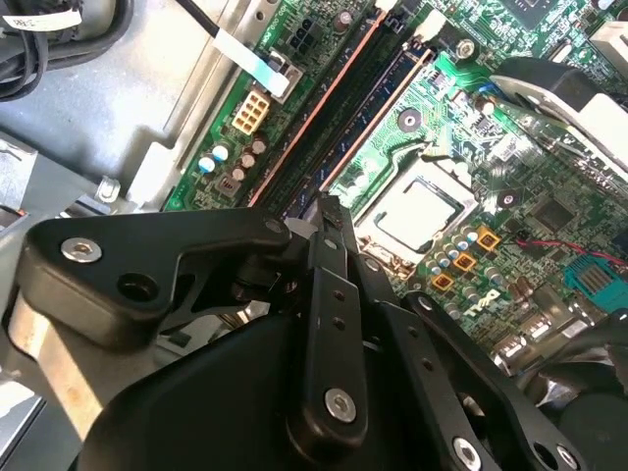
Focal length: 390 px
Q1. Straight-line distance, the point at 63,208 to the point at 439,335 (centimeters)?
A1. 18.5

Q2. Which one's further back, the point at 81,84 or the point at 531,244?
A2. point at 531,244

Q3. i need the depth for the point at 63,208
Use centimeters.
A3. 19.2

